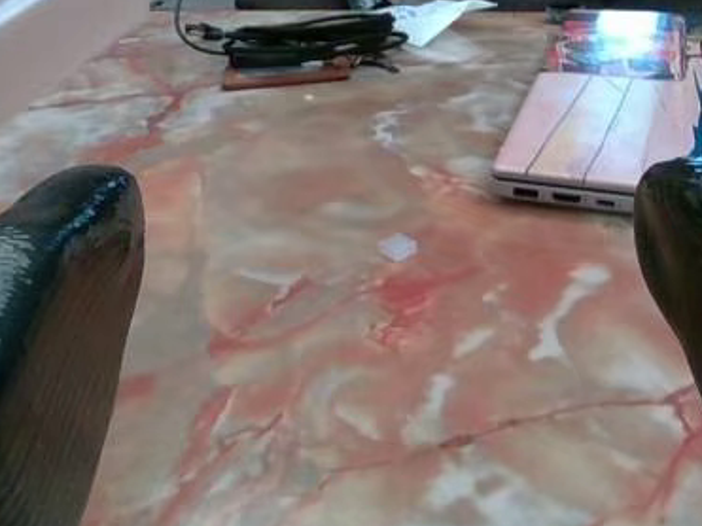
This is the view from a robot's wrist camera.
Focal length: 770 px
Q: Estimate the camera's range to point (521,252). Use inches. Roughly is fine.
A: 15 inches
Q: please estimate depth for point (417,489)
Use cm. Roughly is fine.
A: 25 centimeters
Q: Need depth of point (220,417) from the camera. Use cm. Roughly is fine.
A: 28 centimeters
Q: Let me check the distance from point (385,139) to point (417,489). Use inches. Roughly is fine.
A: 12 inches
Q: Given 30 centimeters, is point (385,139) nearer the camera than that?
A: nope
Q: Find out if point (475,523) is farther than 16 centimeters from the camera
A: yep
